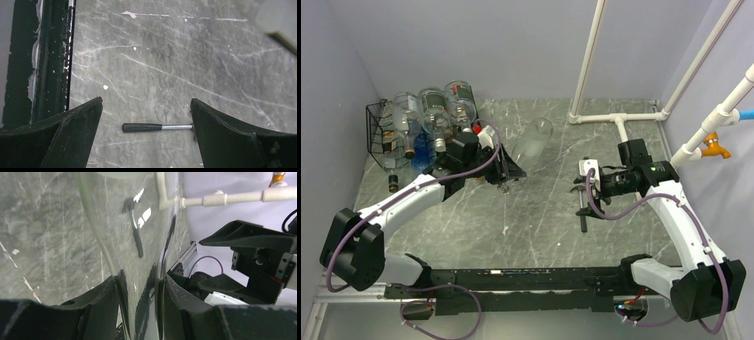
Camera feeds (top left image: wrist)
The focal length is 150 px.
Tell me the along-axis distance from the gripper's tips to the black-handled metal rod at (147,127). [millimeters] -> Roughly 50 mm.
